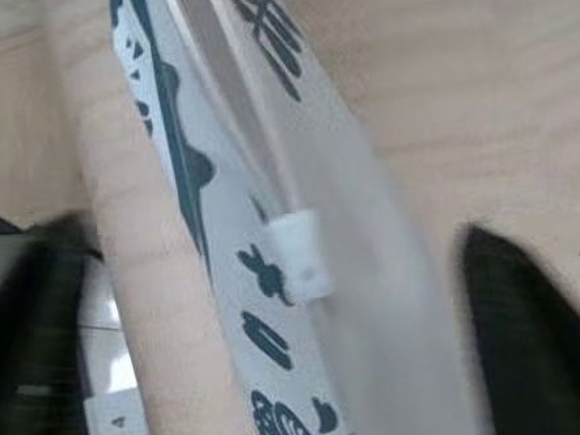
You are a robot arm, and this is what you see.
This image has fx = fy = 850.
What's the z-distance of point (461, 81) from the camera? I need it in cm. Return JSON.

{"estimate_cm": 25.1}

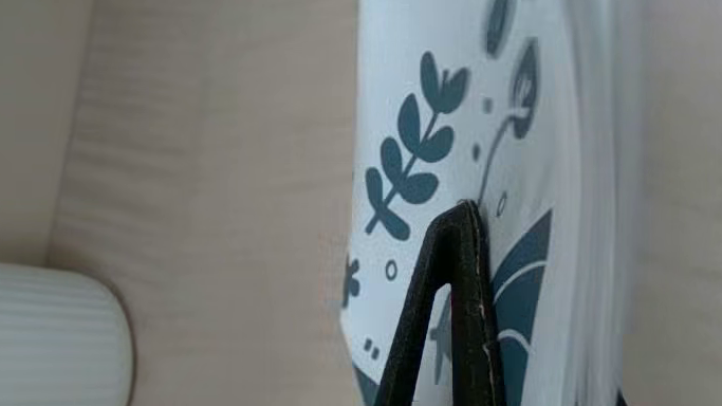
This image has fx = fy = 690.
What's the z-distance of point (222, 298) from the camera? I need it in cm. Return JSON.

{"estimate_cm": 28.5}

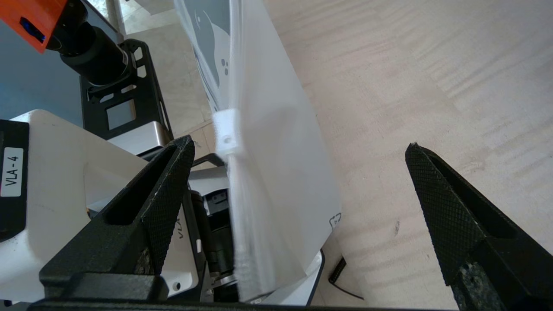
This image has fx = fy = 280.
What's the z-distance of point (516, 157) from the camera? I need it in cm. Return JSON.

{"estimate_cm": 20.0}

